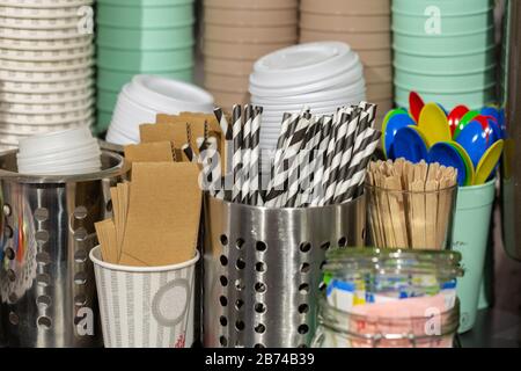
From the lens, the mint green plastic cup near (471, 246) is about 129.9 cm away.
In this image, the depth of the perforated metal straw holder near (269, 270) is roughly 115.0 cm.
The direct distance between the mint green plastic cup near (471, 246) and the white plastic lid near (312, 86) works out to 19.0 cm.
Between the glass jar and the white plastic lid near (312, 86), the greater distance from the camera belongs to the white plastic lid.
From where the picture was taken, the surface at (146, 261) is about 117.6 cm away.
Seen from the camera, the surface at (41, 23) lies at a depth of 131.7 cm.
